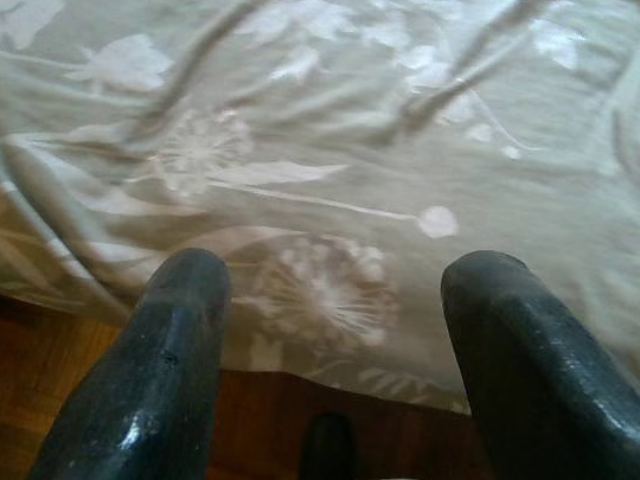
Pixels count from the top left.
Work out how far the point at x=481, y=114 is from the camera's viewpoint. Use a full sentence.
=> The depth of the point at x=481, y=114 is 30.7 cm.
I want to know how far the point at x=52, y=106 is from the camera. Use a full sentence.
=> The point at x=52, y=106 sits 27.3 cm from the camera.
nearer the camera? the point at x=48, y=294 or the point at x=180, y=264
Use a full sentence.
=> The nearer to the camera, of the point at x=48, y=294 and the point at x=180, y=264, is the point at x=180, y=264.
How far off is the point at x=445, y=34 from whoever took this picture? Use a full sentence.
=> From the lens, the point at x=445, y=34 is about 31.9 cm away.
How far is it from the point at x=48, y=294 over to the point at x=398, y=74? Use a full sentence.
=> The point at x=398, y=74 lies at a distance from the point at x=48, y=294 of about 25.9 cm.
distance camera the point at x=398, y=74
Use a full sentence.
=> The distance from the camera to the point at x=398, y=74 is 30.8 cm.
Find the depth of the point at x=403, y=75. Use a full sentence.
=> The distance between the camera and the point at x=403, y=75 comes out to 30.8 cm.
